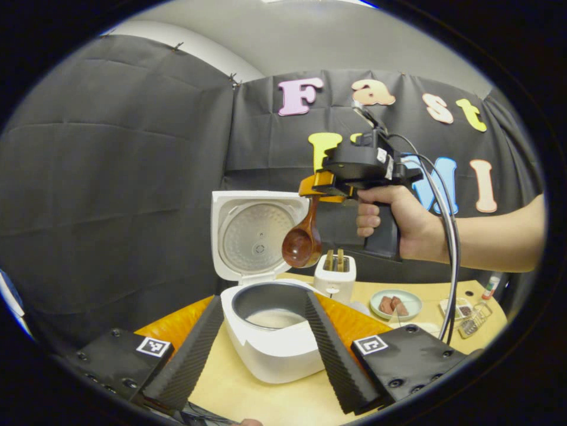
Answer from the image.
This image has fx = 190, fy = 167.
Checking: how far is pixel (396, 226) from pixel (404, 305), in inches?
about 16.4 in
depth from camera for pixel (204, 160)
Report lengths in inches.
about 35.7 in
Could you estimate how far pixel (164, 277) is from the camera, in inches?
about 28.1 in
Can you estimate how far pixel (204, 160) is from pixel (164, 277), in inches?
about 28.3 in
